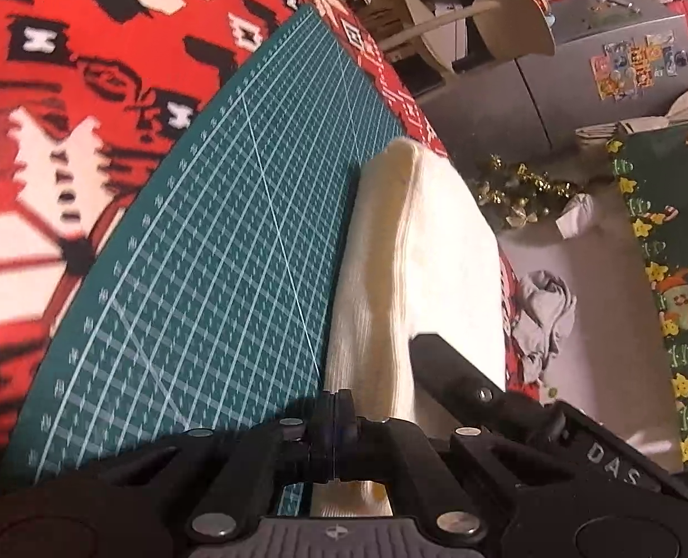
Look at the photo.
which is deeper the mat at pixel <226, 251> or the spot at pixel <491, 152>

The spot at pixel <491, 152>.

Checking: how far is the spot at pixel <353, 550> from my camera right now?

About 5.2 cm.

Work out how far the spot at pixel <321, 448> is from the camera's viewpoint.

About 10.5 cm.

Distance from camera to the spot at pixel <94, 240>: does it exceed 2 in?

Yes.

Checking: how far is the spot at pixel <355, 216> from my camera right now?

About 22.1 cm.

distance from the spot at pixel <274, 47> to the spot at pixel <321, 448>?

About 21.7 cm.

